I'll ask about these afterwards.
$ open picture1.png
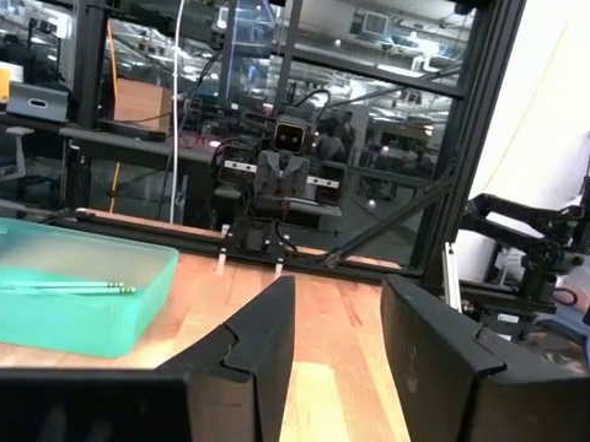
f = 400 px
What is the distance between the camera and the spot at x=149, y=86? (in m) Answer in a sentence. The camera is 1.35 meters from the spot at x=149, y=86.
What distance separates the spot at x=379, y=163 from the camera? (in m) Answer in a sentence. I'd estimate 2.92 meters.
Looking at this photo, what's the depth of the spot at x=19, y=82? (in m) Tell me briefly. Roughly 1.81 meters.
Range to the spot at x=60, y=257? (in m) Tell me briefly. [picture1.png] Maybe 0.57 meters.
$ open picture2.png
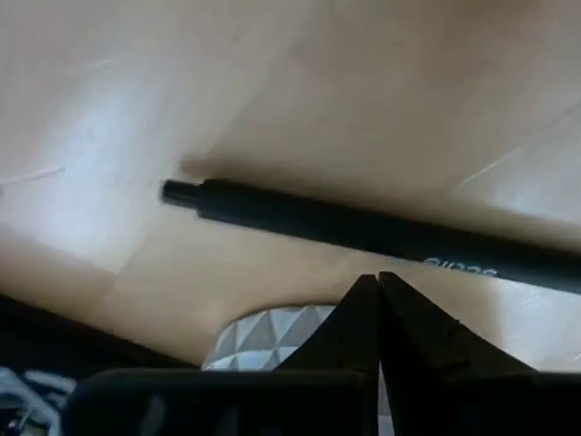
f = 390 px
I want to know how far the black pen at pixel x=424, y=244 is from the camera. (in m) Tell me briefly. 0.11 meters.
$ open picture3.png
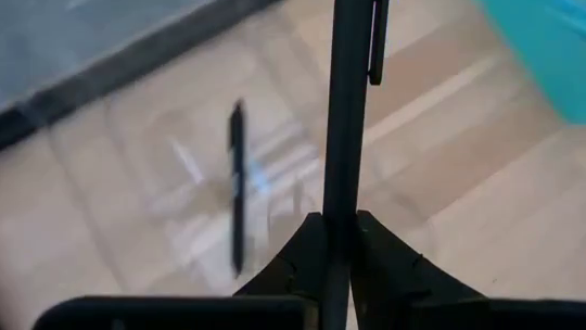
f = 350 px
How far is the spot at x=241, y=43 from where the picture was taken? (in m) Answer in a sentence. It's about 0.33 meters away.
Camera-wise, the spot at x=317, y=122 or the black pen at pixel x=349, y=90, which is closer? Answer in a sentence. The black pen at pixel x=349, y=90 is nearer.
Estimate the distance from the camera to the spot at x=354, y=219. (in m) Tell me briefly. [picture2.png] Approximately 0.11 meters.
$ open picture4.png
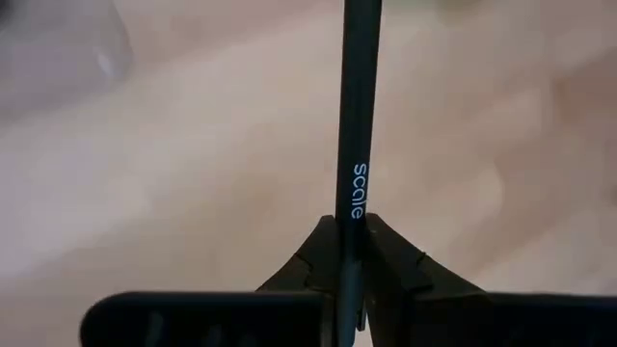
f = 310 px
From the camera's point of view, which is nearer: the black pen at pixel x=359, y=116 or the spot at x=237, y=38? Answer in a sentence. The black pen at pixel x=359, y=116 is closer.
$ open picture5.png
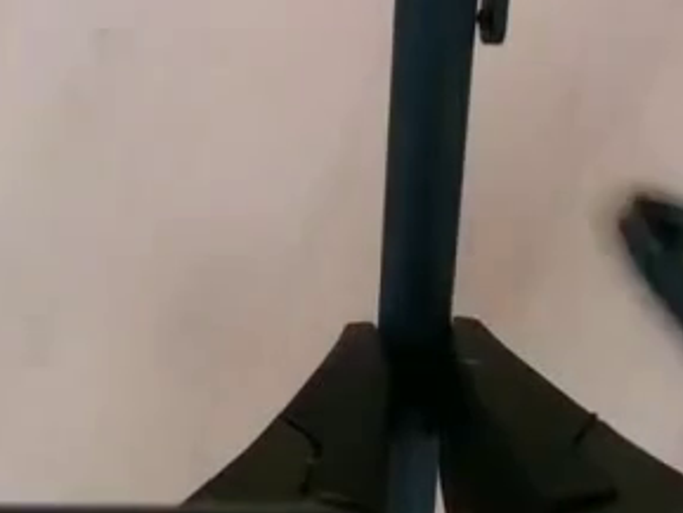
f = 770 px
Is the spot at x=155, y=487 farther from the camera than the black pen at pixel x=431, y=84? yes
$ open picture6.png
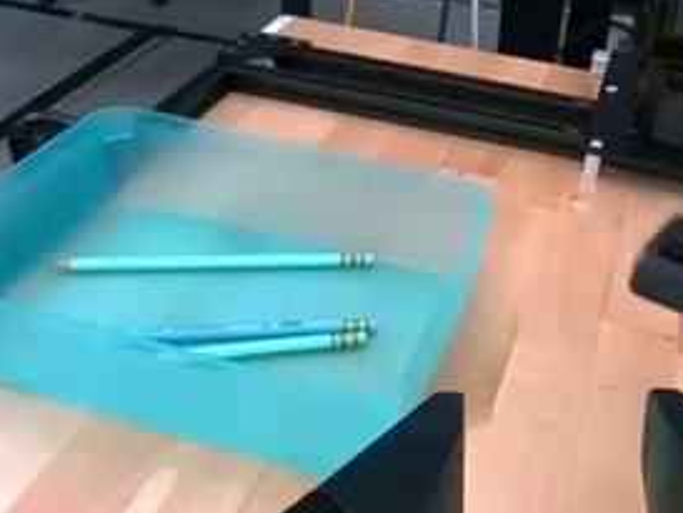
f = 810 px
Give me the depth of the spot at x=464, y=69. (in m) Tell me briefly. Approximately 0.75 meters.
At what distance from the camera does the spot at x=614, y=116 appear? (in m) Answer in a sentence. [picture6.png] The depth is 0.65 meters.
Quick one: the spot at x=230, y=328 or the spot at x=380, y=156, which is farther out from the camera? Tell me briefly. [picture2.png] Probably the spot at x=230, y=328.
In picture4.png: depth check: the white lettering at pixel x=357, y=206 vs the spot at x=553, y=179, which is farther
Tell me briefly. Farther: the spot at x=553, y=179
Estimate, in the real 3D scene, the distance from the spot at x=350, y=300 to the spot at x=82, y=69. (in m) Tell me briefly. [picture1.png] ~1.08 meters
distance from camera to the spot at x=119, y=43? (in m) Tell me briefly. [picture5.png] Depth: 0.19 meters.
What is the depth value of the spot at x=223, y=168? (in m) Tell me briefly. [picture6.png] Estimated at 0.54 meters.
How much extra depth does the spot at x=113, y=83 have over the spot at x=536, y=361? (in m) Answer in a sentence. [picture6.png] That's about 2.48 meters.
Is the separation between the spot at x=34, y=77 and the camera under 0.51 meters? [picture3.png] yes
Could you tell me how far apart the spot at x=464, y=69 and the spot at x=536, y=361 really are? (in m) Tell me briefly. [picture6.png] Just about 0.38 meters.
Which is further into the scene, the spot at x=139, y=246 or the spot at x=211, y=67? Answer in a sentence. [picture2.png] The spot at x=139, y=246 is deeper.
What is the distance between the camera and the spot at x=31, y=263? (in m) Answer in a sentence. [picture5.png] I'd say 0.19 meters.
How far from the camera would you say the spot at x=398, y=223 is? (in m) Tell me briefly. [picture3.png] Estimated at 0.30 meters.
